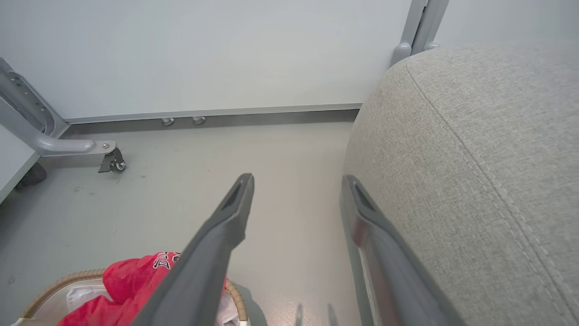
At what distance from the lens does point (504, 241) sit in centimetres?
13.2

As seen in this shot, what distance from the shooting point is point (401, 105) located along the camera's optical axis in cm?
24.0

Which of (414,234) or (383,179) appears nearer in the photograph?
(414,234)

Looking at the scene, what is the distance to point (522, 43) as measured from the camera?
0.233 meters

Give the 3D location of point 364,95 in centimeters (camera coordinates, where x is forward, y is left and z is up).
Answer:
(61.9, -21.1, 18.8)

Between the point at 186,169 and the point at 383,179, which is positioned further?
the point at 186,169

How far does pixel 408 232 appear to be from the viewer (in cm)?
19.6

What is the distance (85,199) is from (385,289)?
2.465ft

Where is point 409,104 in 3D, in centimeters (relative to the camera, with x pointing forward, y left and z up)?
(23.1, -12.6, 6.1)

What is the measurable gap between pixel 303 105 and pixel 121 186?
21.32 inches

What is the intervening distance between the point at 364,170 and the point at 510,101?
0.512 feet

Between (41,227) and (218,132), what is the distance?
50.0 centimetres

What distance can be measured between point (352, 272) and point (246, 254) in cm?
21.0

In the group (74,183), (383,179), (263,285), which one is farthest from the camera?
(74,183)

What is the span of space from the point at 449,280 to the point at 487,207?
57 mm

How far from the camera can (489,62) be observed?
0.702 ft

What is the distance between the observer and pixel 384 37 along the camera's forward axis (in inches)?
19.72

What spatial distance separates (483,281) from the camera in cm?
13.4

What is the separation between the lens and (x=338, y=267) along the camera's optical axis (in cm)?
42.9

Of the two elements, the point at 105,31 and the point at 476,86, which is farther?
the point at 105,31

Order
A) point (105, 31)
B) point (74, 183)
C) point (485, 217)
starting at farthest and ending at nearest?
1. point (74, 183)
2. point (105, 31)
3. point (485, 217)

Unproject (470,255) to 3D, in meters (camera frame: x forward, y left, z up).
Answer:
(0.144, -0.121, -0.062)

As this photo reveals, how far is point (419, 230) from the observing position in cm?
18.4
